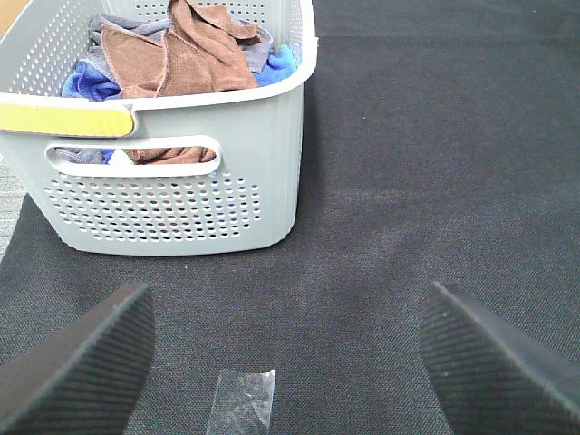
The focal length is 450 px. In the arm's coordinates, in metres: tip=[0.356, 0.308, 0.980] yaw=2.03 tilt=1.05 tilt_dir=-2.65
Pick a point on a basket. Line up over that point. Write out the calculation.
Basket: at (172, 209)
Spot straight below the gripper: below the image
Offset right in the image ≈ -0.098 m
Offset up in the image ≈ 0.172 m
Image right, in the arm's axes = (cos(yaw), sin(yaw)) = (cos(2.03), sin(2.03)) = (-0.443, 0.896)
Image up, in the arm's axes = (-sin(yaw), cos(yaw)) = (-0.896, -0.443)
Move = offset right × image right + offset up × image up = -0.098 × (-0.443, 0.896) + 0.172 × (-0.896, -0.443) = (-0.111, -0.164) m
New position = tip + move = (0.356, 0.308) + (-0.111, -0.164) = (0.245, 0.144) m
Distance to move = √((-0.111)² + (-0.164)²) = 0.198 m
Lined up to begin with (within 0.02 m)? 0.198 ≥ 0.02, so no
